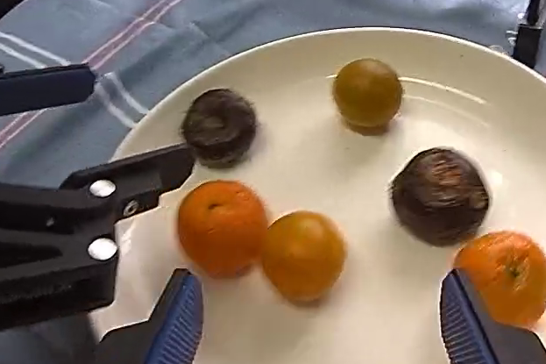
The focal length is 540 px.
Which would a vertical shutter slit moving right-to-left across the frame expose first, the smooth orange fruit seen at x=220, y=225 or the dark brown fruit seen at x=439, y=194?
the dark brown fruit
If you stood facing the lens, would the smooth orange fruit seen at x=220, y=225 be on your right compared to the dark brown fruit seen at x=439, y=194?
yes
